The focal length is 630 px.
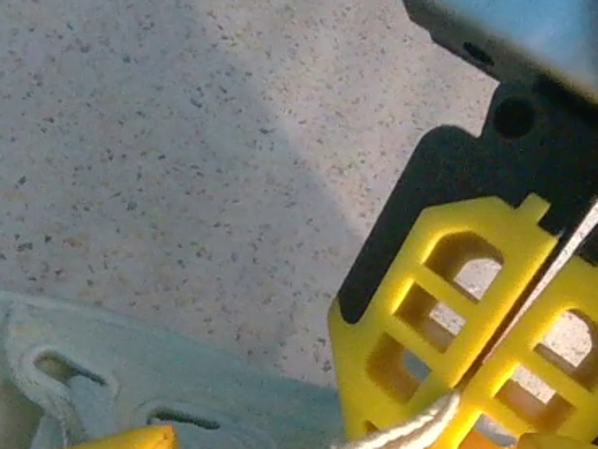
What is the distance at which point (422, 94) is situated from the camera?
1.096 ft

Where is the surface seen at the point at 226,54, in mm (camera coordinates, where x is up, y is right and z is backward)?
(81, -34, -305)

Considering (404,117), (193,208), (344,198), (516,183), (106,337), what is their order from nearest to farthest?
(516,183), (106,337), (193,208), (344,198), (404,117)

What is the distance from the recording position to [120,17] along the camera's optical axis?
0.297 meters

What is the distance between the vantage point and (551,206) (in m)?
0.091

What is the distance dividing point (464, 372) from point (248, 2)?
0.274 meters

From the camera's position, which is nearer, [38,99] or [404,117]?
[38,99]

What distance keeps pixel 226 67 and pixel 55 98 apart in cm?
7.8

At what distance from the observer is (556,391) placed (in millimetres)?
96

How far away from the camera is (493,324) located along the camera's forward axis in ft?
0.318

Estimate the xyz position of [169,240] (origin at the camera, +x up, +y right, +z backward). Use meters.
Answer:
(-0.006, -0.048, -0.241)

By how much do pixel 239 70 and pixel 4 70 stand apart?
100 mm

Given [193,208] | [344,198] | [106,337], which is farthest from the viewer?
[344,198]

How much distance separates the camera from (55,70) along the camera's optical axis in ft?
0.881

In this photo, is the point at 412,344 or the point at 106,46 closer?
the point at 412,344

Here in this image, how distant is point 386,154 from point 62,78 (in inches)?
5.75

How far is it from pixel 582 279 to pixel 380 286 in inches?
1.28

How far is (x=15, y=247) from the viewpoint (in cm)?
22.2

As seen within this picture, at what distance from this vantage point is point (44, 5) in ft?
0.939

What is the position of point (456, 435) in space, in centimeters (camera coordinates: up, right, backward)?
(-3.5, 2.6, -10.2)

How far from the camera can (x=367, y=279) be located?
107 mm

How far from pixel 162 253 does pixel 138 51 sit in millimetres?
104

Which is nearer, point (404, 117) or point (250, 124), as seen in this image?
point (250, 124)
